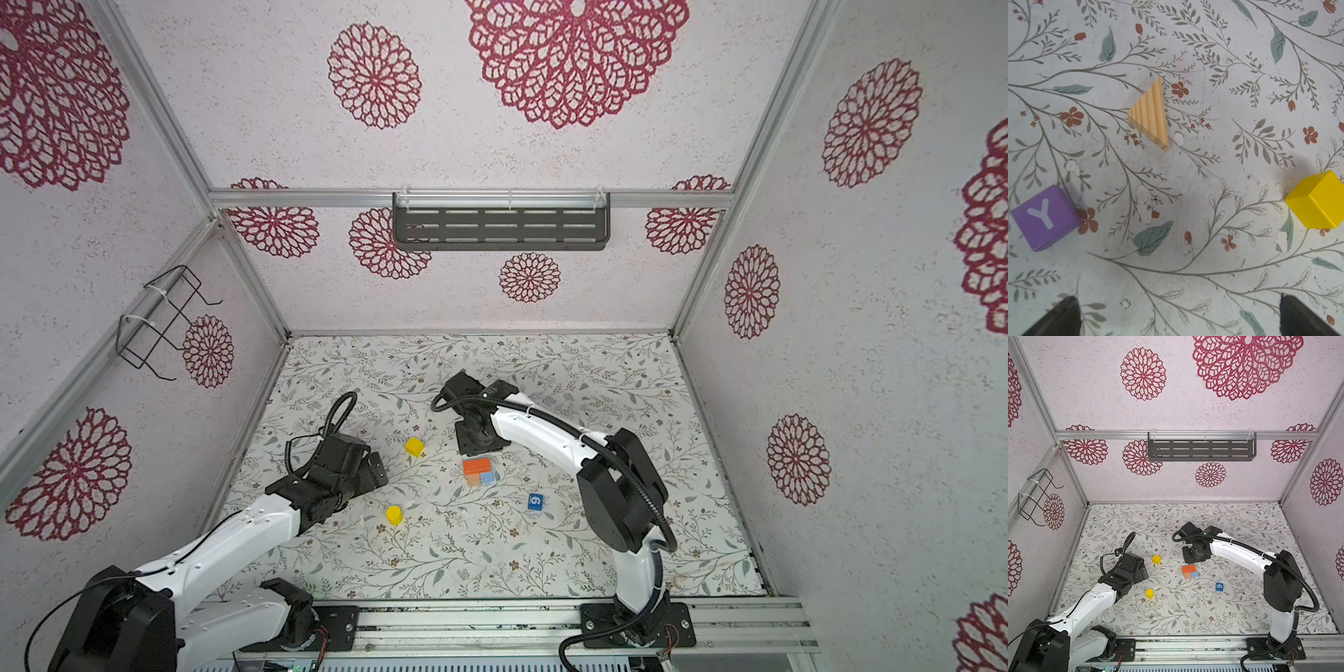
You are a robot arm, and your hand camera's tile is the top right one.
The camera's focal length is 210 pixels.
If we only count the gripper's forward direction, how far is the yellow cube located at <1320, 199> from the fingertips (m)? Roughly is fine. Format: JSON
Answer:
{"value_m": 0.07}
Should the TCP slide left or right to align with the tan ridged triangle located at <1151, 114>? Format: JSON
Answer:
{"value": "left"}
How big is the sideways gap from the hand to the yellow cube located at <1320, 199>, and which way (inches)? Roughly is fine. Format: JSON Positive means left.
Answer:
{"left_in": -4}
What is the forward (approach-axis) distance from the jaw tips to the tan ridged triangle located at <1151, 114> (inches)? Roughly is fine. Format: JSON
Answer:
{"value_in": 4}
